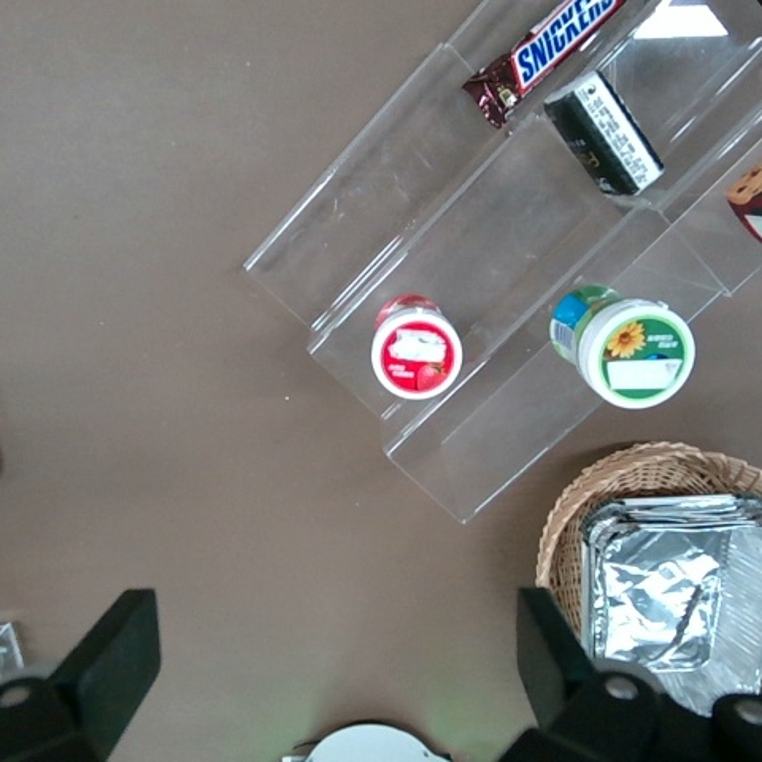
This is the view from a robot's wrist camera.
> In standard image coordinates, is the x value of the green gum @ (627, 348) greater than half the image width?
yes
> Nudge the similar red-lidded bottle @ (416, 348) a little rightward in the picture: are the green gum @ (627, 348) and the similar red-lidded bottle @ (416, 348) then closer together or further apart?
closer together
